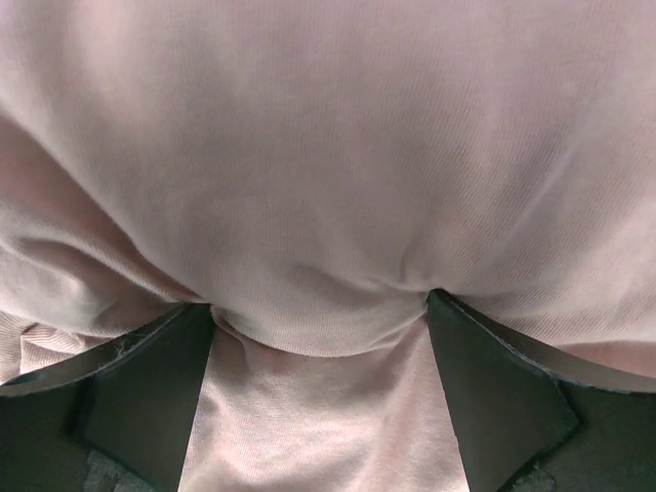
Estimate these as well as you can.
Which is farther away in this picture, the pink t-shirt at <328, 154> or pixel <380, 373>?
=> pixel <380, 373>
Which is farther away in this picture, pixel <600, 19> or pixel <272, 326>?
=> pixel <272, 326>
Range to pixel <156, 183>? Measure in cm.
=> 11.3
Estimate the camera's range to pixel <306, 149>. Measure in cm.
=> 11.0
